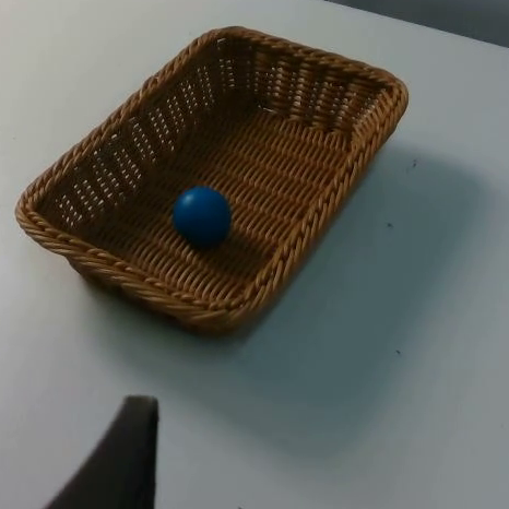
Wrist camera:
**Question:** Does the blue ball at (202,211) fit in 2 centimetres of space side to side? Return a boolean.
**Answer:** false

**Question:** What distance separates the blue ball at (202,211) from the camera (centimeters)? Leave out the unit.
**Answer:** 47.6

